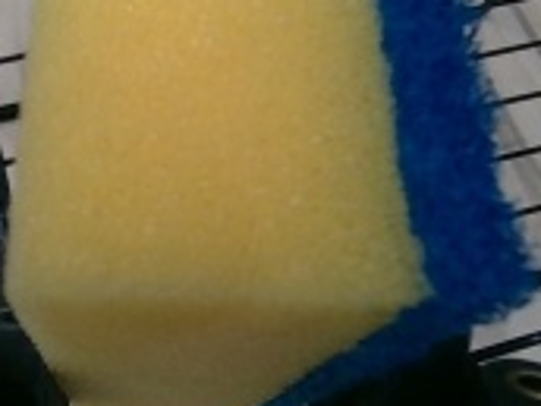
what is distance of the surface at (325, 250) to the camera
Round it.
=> 5 centimeters
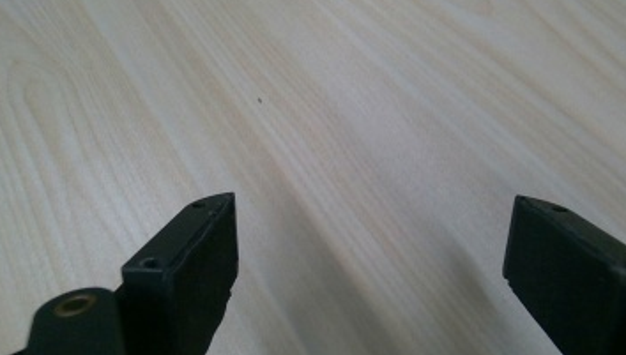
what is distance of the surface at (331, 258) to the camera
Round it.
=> 12 centimeters
